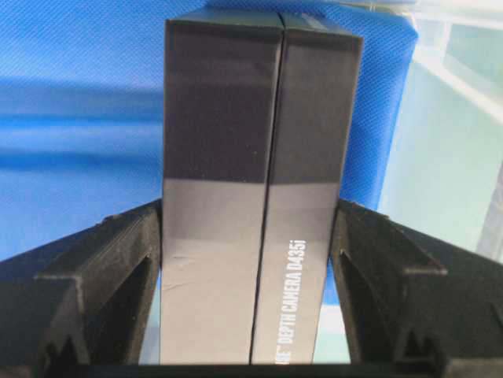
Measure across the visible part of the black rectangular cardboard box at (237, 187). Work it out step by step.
Actual span ≈ 4.8 cm
Endpoints: (164, 186), (339, 189)
Span in pixels = √((339 - 164)² + (189 - 186)²) = 175 px
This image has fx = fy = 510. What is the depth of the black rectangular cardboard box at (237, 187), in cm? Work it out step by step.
Distance from the camera = focal length × actual span / span in pixels = 510 × 4.8 / 175 = 14.0 cm
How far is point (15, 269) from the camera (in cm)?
9.5
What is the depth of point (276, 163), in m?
0.137
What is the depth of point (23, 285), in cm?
8.8
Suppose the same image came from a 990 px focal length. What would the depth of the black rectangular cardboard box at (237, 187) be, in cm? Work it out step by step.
Distance from the camera = focal length × actual span / span in pixels = 990 × 4.8 / 175 = 27.2 cm
